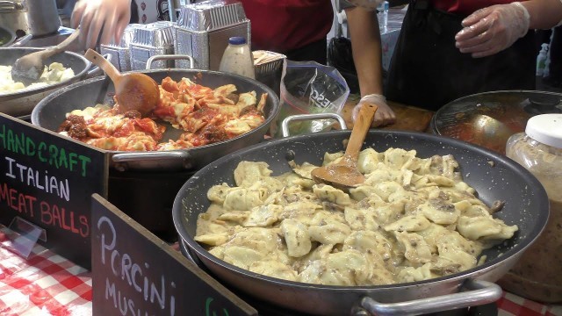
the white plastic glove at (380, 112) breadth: 9 centimetres
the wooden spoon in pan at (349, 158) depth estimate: 132 centimetres
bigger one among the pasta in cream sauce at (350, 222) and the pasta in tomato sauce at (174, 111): the pasta in cream sauce
